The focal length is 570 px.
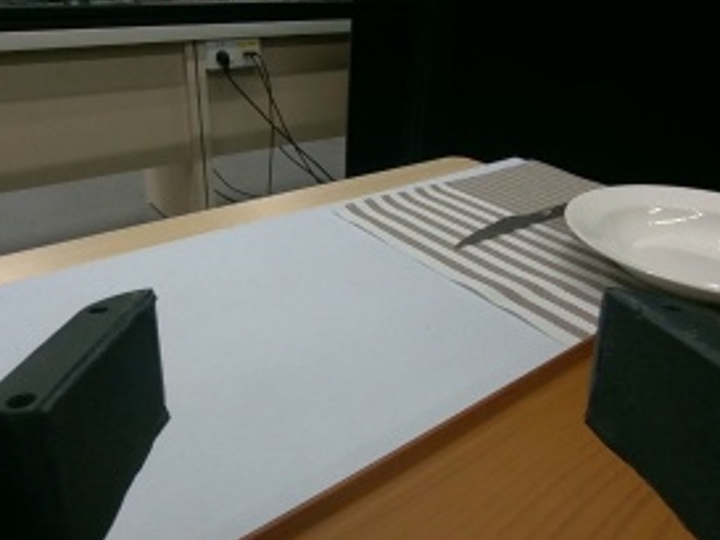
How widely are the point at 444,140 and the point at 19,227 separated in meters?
1.792

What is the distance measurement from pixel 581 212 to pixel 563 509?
0.302 meters

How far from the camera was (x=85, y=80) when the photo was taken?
128.4cm

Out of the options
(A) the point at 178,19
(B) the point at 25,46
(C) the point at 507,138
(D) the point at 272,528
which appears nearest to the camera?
(D) the point at 272,528

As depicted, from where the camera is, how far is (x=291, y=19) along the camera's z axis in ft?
4.914

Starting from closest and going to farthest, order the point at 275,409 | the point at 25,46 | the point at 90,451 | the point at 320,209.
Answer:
the point at 90,451 < the point at 275,409 < the point at 320,209 < the point at 25,46

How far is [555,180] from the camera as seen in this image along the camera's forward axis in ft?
2.263

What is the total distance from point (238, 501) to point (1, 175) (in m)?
1.312

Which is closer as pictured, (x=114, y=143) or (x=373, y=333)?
(x=373, y=333)

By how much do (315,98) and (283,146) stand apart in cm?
16.1

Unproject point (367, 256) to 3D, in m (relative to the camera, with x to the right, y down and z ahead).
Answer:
(0.006, -0.011, 0.484)

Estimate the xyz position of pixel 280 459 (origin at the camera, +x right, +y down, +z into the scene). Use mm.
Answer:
(-39, 94, 280)

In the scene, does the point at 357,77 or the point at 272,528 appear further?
the point at 357,77

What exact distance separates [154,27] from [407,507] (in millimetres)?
1343

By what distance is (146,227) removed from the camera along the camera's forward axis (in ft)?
1.685

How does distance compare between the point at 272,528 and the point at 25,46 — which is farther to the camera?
the point at 25,46

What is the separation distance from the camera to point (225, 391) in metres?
0.322

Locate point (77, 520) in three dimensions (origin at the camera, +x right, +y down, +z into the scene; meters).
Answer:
(-0.035, 0.031, 0.068)

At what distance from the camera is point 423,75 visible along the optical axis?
1156mm

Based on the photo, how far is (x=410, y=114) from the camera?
122.3 cm

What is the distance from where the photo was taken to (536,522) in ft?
0.835

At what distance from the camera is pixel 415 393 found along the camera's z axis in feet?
1.092

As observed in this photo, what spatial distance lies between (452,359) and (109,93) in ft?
4.101
